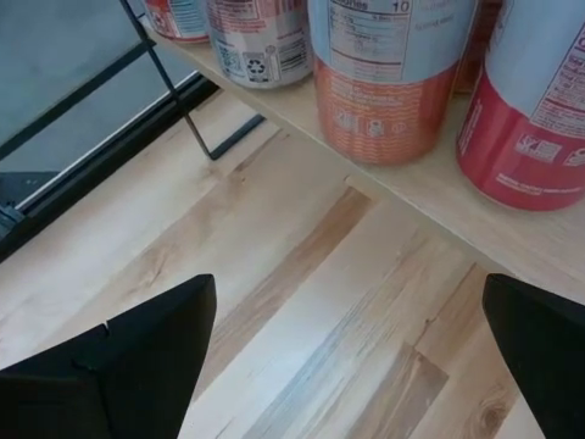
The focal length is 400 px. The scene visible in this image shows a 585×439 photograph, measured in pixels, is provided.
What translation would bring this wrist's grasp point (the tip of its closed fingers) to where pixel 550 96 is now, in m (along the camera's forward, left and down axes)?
(0.004, -0.060, -0.057)

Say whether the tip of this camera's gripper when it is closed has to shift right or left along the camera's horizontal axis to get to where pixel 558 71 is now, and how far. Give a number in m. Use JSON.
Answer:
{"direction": "right", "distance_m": 0.058}

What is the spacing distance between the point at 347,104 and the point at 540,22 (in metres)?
0.078

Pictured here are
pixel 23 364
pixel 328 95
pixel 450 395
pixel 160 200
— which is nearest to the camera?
pixel 23 364

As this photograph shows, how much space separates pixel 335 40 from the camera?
0.478 feet

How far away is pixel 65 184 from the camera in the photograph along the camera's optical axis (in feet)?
1.211

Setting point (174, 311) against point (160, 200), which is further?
point (160, 200)

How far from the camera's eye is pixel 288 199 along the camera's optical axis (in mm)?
359

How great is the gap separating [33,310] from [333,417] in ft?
0.848

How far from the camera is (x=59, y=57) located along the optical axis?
5.482 feet

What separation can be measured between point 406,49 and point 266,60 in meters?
0.090

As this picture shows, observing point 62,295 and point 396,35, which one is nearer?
point 396,35

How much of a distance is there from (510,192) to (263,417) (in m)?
0.223

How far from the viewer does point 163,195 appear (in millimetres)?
375

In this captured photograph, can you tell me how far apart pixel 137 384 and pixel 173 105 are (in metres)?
0.378

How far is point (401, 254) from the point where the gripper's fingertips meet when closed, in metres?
0.226

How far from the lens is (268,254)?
336mm

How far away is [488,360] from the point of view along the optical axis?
27.6cm

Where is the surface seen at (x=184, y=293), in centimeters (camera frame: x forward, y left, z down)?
(9.3, 2.5, 1.7)

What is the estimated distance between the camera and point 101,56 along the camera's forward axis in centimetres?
165.0

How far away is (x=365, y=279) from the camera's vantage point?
1.034 ft

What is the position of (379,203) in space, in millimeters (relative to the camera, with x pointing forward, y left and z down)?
(345, -77, -14)

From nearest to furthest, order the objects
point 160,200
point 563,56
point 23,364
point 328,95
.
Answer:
point 23,364 → point 563,56 → point 328,95 → point 160,200

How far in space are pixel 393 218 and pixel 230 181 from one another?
15.3 cm

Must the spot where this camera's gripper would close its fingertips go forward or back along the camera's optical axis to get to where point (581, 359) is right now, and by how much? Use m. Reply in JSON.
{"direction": "back", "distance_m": 0.039}

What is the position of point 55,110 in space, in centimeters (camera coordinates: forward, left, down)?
(151.7, 88.4, -40.7)

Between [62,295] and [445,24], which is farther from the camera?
[62,295]
